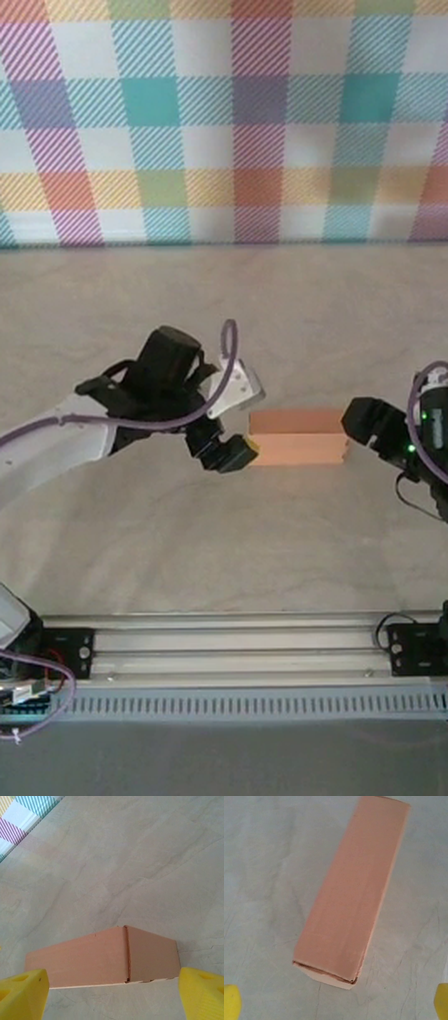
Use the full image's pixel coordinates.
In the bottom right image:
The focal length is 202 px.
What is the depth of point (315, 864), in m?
0.264
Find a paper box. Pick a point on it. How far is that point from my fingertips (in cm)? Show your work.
Where the fingertips would meet: pixel (337, 995), depth: about 9.3 cm
Paper box: pixel (351, 898), depth: about 13.2 cm
Forward = object depth - fingertip depth = 13.2 - 9.3 = 3.9 cm
Right of the fingertips: about 1.0 cm
Down from the fingertips: about -4.9 cm
Straight-line distance = sqrt(forward^2 + right^2 + down^2) = sqrt(3.9^2 + 1.0^2 + (-4.9)^2) = 6.3 cm
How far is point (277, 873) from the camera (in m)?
0.260
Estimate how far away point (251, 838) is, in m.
0.281
